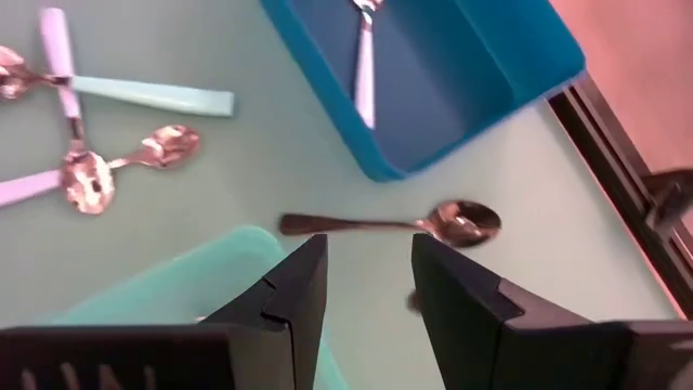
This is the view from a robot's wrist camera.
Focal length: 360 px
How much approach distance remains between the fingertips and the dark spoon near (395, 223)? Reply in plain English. The along-axis distance from the fingertips to the dark spoon near (395, 223) works out to 15.7 centimeters.
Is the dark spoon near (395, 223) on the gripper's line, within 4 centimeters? no
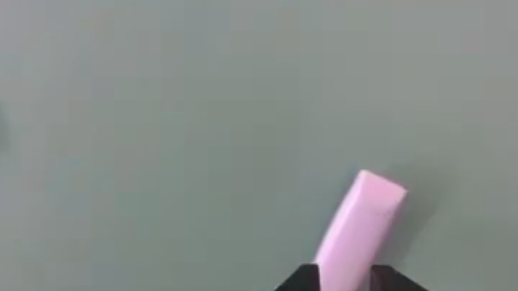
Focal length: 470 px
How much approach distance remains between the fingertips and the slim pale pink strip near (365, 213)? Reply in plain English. The along-axis distance from the fingertips to the slim pale pink strip near (365, 213) works out to 3.3 centimeters.
